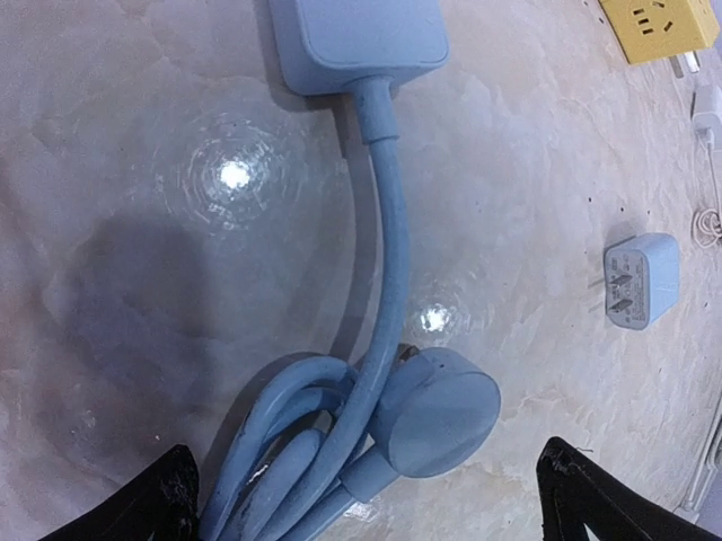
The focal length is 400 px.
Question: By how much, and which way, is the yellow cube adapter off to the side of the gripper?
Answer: Right: 6.5 inches.

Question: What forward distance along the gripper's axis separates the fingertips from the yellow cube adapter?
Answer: 5.2 inches.

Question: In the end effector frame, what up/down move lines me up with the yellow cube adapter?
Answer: Up: 5.6 inches.

